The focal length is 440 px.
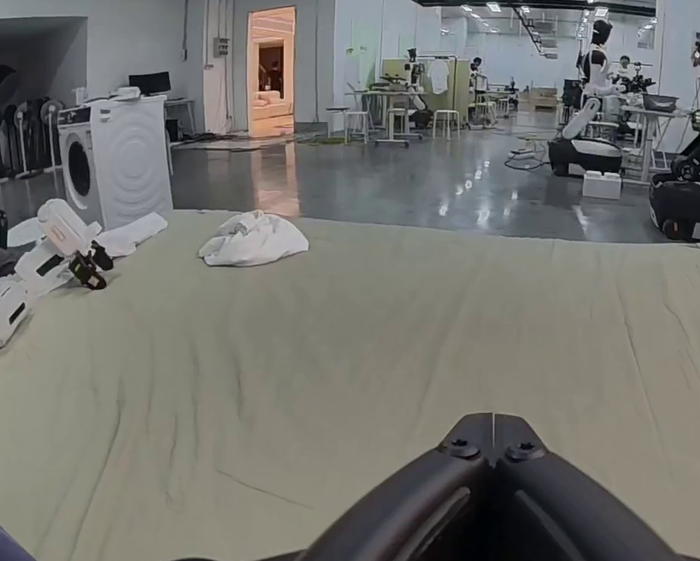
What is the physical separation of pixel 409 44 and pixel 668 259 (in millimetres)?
7116

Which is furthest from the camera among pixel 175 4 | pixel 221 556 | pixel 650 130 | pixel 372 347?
pixel 175 4

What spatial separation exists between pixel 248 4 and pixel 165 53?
1658 mm

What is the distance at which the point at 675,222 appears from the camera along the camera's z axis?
6.429 feet

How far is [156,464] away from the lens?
42.9cm

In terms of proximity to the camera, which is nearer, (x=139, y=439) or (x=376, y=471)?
(x=376, y=471)

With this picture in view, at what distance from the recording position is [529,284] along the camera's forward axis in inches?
28.61

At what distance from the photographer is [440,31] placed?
20.673ft

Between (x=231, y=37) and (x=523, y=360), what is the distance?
814.4cm

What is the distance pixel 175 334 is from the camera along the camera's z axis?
674 mm

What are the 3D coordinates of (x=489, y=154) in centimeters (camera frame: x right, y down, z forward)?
(161.1, -149.4, 480.7)

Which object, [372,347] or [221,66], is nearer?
[372,347]

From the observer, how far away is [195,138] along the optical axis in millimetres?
7051

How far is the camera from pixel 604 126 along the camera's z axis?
353.1 cm

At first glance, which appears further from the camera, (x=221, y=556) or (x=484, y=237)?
(x=484, y=237)

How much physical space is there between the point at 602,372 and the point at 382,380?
0.28 metres

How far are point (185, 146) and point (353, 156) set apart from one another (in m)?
3.36

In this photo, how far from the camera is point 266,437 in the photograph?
462mm

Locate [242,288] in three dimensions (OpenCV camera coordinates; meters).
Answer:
(-0.201, 0.018, 0.810)

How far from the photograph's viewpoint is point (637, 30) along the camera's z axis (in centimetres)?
487.6

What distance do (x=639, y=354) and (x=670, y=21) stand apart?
18.888 ft

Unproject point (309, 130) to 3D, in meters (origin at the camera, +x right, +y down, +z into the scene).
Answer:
(-0.772, -2.454, 7.086)

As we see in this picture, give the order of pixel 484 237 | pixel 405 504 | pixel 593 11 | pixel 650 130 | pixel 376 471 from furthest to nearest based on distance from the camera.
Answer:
pixel 593 11 → pixel 650 130 → pixel 484 237 → pixel 376 471 → pixel 405 504
